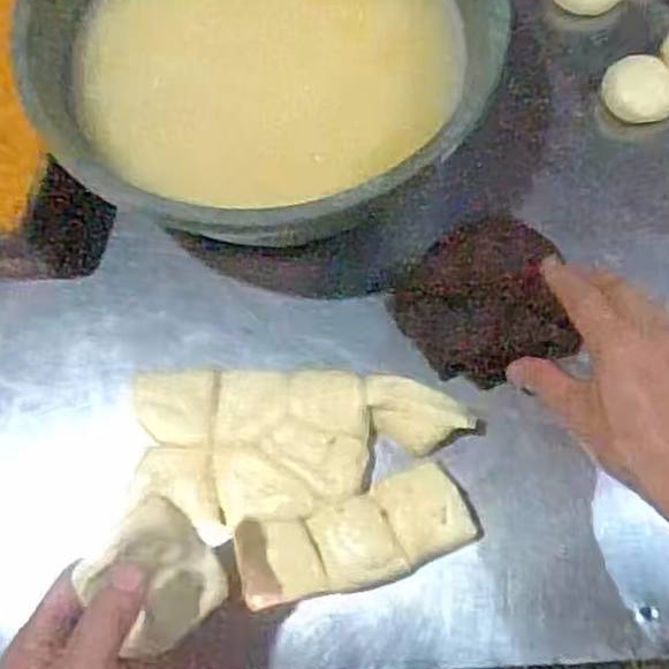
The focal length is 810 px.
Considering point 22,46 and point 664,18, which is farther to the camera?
point 664,18

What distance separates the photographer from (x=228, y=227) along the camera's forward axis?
0.52 meters

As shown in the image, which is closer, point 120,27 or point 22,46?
point 22,46

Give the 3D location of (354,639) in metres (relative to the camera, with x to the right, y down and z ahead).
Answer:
(0.011, 0.176, 0.476)

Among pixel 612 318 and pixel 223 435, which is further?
pixel 223 435

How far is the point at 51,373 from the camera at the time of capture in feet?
1.77

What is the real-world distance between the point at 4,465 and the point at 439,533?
0.28m

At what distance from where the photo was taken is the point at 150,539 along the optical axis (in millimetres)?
393

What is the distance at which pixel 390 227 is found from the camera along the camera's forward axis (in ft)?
1.70

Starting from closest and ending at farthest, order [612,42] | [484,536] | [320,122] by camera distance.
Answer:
[484,536] < [320,122] < [612,42]

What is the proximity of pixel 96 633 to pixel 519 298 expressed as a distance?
11.55 inches

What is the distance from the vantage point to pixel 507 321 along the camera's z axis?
0.49m

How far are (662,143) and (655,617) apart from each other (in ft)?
1.04

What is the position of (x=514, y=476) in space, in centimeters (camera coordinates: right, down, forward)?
(11.0, 8.7, 50.1)

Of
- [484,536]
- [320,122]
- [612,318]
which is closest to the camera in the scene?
[612,318]

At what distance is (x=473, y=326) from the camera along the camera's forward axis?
50.2cm

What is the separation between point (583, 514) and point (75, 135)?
389 millimetres

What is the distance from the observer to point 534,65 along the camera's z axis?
59.4 centimetres

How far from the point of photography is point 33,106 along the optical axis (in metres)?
0.49

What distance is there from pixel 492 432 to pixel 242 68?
29.6 centimetres

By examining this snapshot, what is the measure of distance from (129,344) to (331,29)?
26.0 cm

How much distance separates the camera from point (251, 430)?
50.1 cm

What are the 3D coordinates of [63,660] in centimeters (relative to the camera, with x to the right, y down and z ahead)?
(-11.6, 13.9, 35.2)
